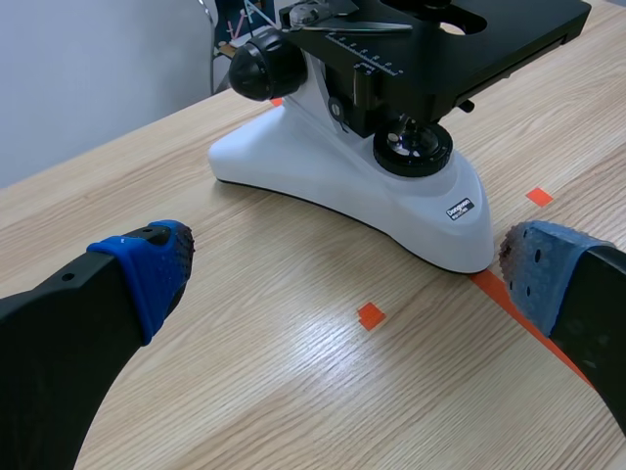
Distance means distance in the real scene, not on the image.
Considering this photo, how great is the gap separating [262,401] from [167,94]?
133.3cm

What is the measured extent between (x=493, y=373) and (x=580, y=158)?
0.887 ft

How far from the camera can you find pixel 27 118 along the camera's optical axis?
1.037m

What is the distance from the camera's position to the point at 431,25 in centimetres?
22.3

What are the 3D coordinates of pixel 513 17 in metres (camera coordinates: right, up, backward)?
(0.114, 0.130, -0.221)

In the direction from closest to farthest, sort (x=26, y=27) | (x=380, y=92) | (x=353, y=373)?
(x=380, y=92), (x=353, y=373), (x=26, y=27)

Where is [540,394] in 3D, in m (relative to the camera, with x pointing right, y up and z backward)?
(0.159, -0.108, -0.271)

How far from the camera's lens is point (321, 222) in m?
0.382

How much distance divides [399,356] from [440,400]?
0.042 metres

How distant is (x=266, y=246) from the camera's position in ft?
1.217

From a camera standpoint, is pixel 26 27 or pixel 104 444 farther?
pixel 26 27

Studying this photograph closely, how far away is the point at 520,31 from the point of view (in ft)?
0.694

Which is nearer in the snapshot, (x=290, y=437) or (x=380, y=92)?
(x=380, y=92)

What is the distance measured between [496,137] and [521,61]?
245 millimetres

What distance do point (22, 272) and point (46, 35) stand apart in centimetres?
94.3

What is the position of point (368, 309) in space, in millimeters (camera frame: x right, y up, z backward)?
(43, -57, -321)

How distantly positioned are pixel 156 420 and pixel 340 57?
0.281 meters

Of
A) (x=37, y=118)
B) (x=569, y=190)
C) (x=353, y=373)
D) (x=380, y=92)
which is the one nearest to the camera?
(x=380, y=92)

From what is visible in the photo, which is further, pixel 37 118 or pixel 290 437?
pixel 37 118

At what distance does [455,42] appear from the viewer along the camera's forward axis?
0.211 metres

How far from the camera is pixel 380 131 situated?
32.2cm

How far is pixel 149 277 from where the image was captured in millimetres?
93

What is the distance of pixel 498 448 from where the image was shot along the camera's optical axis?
0.829 ft
